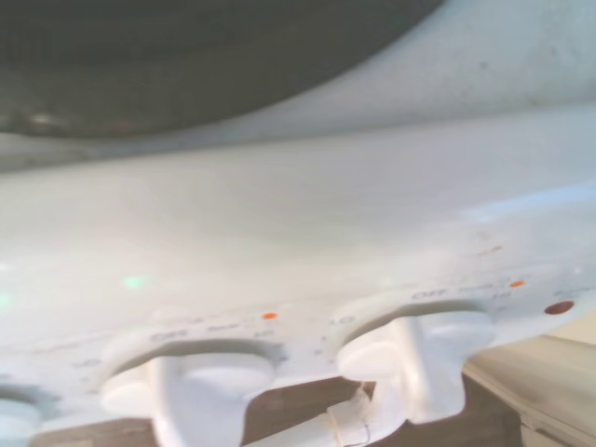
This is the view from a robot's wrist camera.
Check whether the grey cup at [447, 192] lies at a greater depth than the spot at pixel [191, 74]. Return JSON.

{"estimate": null}

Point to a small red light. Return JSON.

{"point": [559, 306]}

